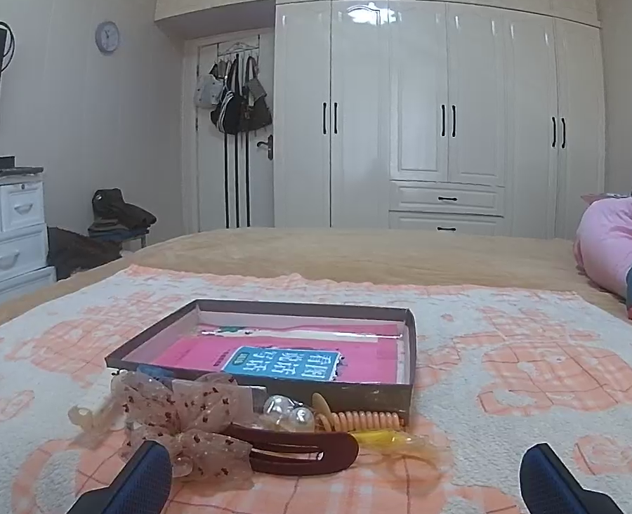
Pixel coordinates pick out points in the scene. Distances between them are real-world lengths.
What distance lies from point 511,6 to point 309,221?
2.193 metres

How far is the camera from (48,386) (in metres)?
0.395

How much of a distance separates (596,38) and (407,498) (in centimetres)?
347.7

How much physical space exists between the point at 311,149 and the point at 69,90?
165.3cm

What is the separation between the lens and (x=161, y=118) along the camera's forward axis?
326.0 centimetres

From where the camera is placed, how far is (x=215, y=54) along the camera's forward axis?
3.430 m

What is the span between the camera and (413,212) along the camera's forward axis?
287.0cm

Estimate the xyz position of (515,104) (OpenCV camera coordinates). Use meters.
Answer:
(1.335, -1.104, 2.626)

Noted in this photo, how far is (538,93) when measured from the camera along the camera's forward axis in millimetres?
2579

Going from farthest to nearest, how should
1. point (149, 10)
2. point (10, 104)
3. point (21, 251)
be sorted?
point (149, 10) > point (10, 104) > point (21, 251)

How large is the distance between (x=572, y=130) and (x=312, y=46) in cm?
189.8

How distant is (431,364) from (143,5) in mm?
3421

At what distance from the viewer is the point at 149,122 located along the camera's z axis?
3079 mm

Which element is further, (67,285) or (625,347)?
(67,285)

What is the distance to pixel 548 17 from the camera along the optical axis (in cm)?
246.7

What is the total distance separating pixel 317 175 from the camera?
2.949 meters

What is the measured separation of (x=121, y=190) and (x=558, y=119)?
3.061 m

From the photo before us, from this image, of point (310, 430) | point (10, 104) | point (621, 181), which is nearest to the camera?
point (310, 430)

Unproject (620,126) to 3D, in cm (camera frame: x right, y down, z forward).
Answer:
(202.9, -99.4, 232.7)

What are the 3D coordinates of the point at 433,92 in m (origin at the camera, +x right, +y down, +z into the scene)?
(0.770, -1.146, 2.722)

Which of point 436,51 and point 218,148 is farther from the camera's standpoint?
point 218,148

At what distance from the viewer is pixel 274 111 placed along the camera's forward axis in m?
2.925

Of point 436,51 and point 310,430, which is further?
point 436,51
